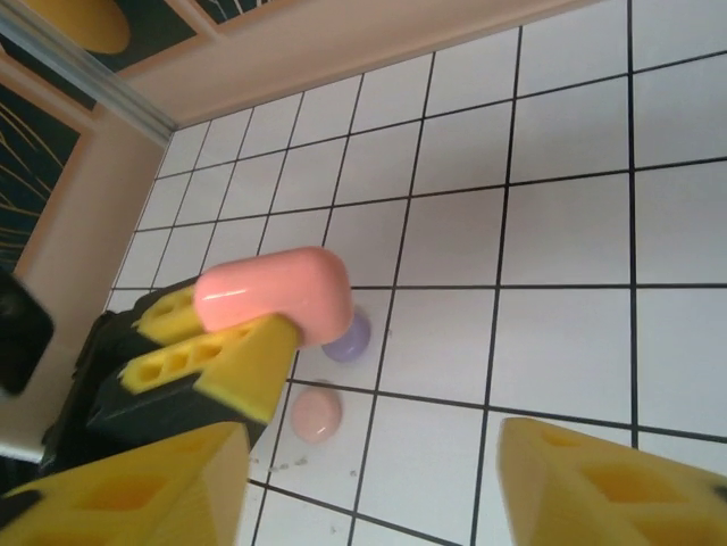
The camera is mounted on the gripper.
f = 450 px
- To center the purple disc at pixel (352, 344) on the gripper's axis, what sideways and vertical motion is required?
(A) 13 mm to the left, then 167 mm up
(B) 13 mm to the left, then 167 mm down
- B
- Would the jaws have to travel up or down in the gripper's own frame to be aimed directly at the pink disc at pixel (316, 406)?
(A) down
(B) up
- A
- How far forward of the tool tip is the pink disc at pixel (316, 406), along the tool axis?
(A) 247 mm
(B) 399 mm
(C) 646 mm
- A
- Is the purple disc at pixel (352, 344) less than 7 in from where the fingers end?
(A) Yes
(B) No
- B
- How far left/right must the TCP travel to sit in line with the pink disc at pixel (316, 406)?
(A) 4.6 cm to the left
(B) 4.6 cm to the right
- A
